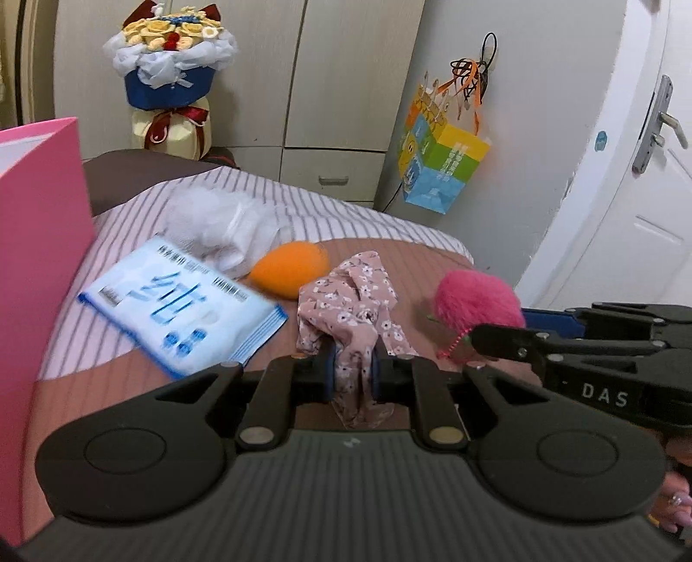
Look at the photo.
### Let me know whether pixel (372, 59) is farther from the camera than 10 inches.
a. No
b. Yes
b

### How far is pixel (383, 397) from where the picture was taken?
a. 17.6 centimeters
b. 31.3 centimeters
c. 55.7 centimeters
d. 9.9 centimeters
d

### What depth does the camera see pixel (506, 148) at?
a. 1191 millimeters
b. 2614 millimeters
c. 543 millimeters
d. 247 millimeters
c

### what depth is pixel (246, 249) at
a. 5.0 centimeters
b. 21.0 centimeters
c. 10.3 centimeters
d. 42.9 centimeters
b

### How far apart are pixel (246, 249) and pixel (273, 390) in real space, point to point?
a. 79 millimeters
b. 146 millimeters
b

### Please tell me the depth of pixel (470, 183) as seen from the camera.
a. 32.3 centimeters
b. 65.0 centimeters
b

